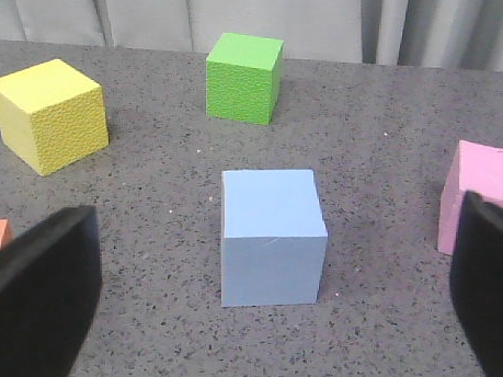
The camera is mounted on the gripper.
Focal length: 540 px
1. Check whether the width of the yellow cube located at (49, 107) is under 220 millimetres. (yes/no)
Yes.
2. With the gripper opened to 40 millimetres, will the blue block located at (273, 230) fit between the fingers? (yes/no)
No.
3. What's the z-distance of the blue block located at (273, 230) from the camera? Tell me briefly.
Around 307 millimetres.
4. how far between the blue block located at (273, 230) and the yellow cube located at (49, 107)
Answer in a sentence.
My estimate is 202 millimetres.
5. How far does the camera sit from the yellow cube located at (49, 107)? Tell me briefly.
About 399 millimetres.
